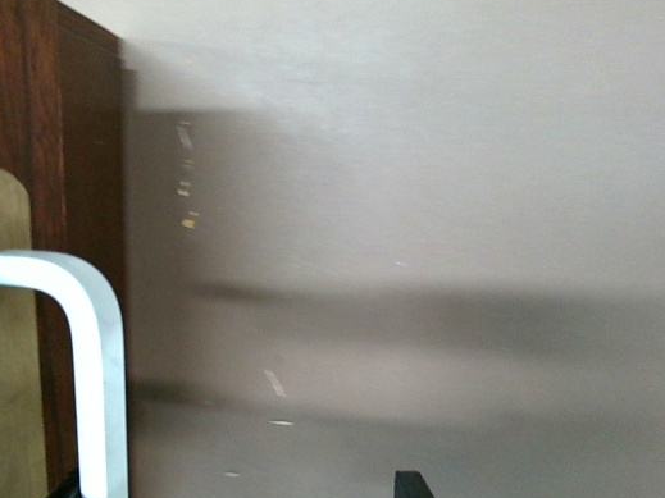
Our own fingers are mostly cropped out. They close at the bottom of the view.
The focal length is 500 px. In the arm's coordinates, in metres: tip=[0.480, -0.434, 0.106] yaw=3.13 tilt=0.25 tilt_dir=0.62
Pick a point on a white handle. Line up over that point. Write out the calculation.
White handle: at (67, 278)
Spot straight below the gripper: (303, 359)
Gap right in the image ≈ -0.037 m
Gap up in the image ≈ 0.075 m
Image right, in the arm's axes = (cos(yaw), sin(yaw)) = (cos(3.13), sin(3.13)) = (-1.000, 0.012)
Image up, in the arm's axes = (-sin(yaw), cos(yaw)) = (-0.012, -1.000)
Move = gap right · image right + gap up · image up = -0.037 · (-1.000, 0.012) + 0.075 · (-0.012, -1.000) = (0.036, -0.075) m
New position = tip + move = (0.480, -0.434) + (0.036, -0.075) = (0.516, -0.509) m
Length of the move = √(0.036² + (-0.075)²) = 0.083 m
Lined up to begin with (within 0.02 m)? 0.083 ≥ 0.02, so no
